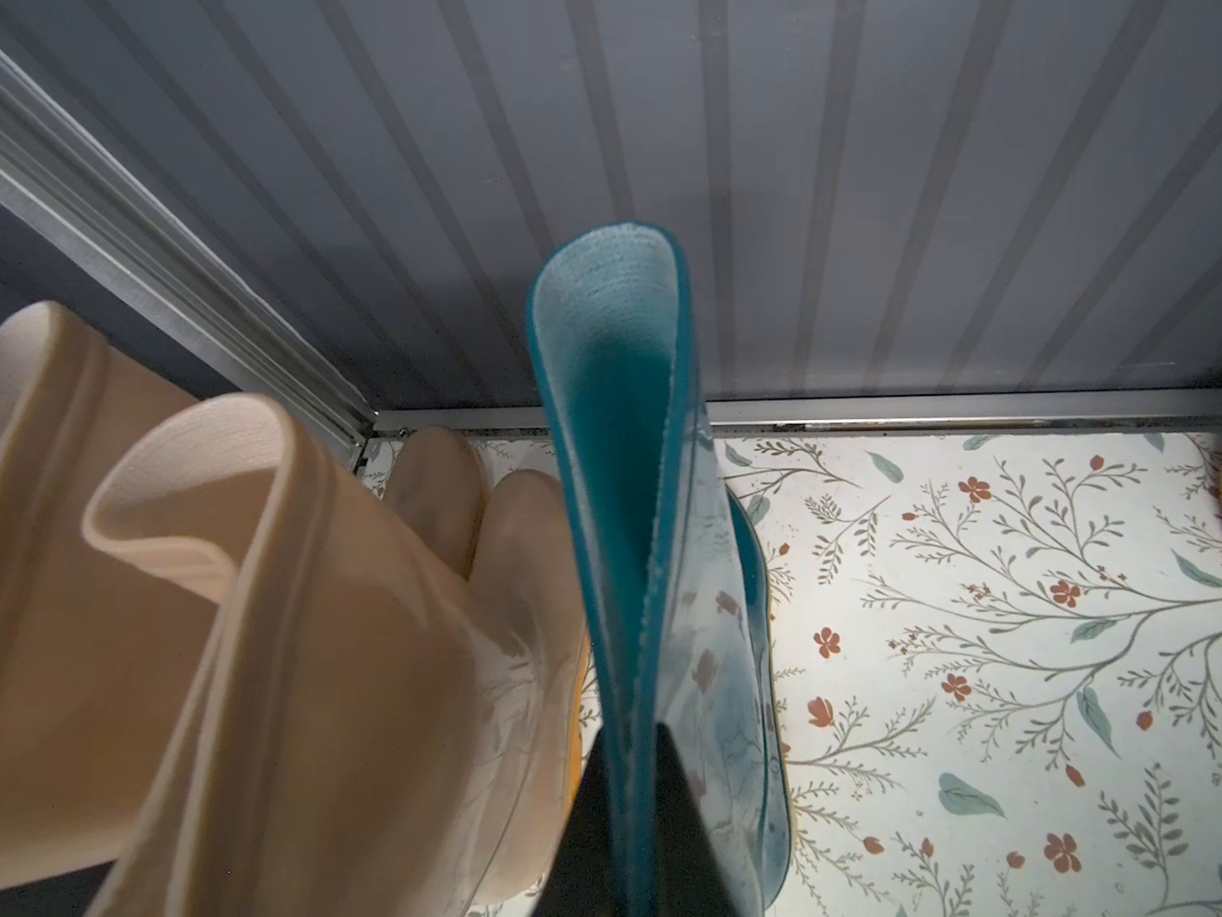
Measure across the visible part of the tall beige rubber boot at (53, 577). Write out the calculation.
True size ≈ 16.7 cm
Edges: (53, 303), (53, 874)
Size in pixels = 874 − 303 = 571 px
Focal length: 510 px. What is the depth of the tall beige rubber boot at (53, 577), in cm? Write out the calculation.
Distance = focal length × true size / size in pixels = 510 × 16.7 / 571 = 14.9 cm
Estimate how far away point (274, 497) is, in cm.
12.1
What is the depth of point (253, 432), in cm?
13.5
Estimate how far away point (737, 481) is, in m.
0.391
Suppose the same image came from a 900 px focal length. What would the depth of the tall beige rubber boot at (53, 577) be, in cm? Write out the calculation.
Distance = focal length × true size / size in pixels = 900 × 16.7 / 571 = 26.3 cm
